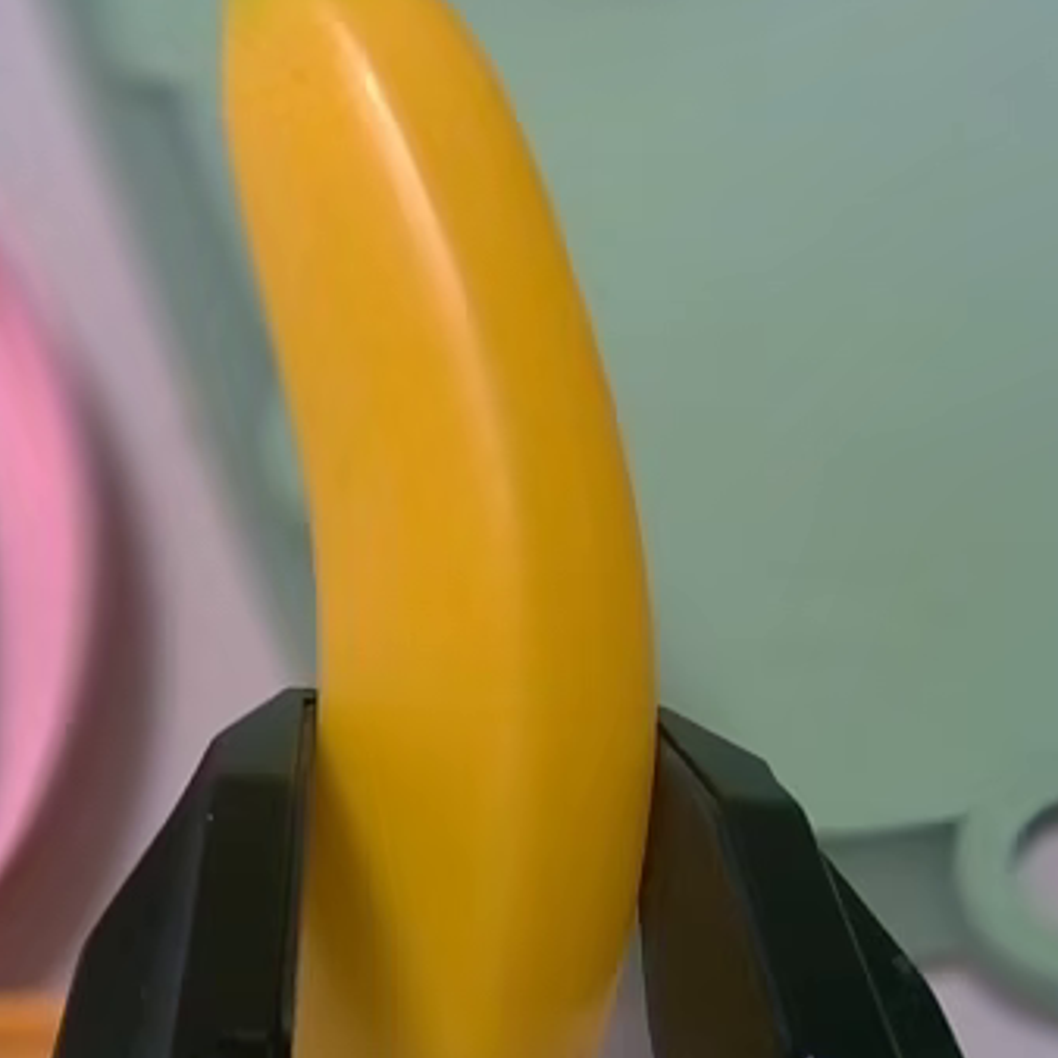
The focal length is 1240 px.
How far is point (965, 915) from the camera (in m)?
0.181
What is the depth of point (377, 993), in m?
0.119
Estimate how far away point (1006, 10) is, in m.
0.181
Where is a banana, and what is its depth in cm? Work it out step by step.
Position in the image: (480, 784)
Endpoints: (318, 591), (643, 572)
Span in the image = √((643 − 318)² + (591 − 572)²) = 326 px
Actual span ≈ 3.0 cm
Depth = focal length × actual span ÷ span in the image = 1240 × 3.0 ÷ 326 = 11.4 cm
